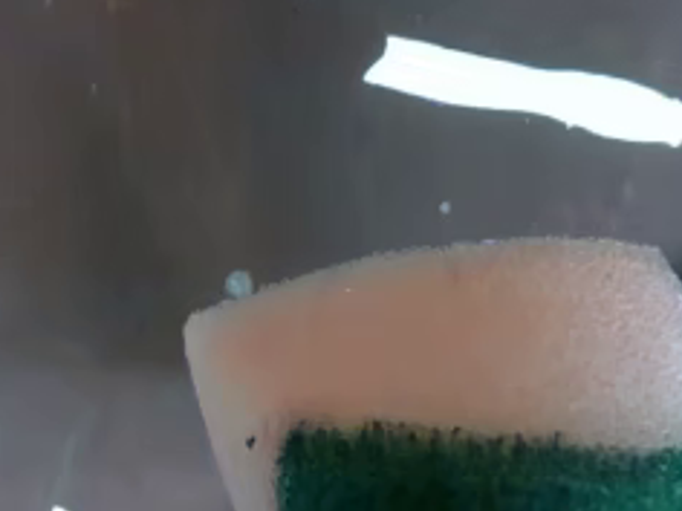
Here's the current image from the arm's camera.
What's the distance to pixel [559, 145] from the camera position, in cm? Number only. 21.2
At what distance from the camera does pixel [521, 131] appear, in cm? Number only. 21.1
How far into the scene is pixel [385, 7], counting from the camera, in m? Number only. 0.200
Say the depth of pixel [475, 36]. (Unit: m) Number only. 0.203
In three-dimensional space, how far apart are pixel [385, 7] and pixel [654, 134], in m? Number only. 0.068
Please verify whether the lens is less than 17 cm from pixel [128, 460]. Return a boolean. false
